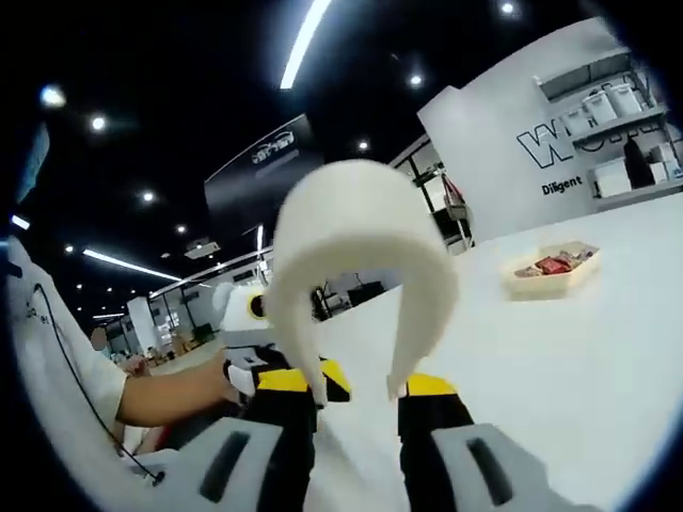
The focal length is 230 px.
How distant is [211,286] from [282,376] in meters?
5.26

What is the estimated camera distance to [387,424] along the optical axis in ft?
0.57

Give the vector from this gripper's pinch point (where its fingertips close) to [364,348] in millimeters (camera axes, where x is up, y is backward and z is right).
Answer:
(-83, -246, 6)

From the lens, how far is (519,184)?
185.5 centimetres

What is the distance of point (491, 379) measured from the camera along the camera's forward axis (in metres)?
0.17

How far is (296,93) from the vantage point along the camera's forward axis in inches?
71.60

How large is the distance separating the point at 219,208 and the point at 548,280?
3.798 feet

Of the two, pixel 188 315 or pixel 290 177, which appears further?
pixel 188 315

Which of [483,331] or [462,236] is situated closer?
[483,331]

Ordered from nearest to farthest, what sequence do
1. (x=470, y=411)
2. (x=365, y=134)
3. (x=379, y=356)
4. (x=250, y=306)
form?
(x=470, y=411), (x=250, y=306), (x=379, y=356), (x=365, y=134)

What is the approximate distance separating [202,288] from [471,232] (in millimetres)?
5259

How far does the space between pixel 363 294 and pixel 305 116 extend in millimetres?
2245

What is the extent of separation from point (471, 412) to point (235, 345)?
239mm

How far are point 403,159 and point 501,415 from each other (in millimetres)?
4214

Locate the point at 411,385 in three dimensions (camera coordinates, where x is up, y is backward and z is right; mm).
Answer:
(-52, -88, 25)

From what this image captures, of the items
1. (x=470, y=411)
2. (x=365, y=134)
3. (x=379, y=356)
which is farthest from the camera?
(x=365, y=134)

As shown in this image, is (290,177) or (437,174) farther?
(437,174)

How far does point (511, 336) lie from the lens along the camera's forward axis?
0.22m

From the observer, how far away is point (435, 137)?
244.7cm

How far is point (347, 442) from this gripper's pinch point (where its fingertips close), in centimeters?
11.4

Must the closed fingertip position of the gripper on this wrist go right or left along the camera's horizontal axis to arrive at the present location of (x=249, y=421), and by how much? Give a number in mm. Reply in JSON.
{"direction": "left", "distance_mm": 47}

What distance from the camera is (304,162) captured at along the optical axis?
769 millimetres

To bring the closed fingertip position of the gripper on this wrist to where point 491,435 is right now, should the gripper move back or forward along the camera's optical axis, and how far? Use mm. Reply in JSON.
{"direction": "back", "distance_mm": 82}

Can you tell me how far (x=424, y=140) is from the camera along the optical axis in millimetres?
3167

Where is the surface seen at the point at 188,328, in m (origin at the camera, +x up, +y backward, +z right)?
(-1.357, -3.977, -3.800)

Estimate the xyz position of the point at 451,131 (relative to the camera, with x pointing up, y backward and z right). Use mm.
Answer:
(1720, -2243, 1220)

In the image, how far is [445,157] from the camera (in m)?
2.47
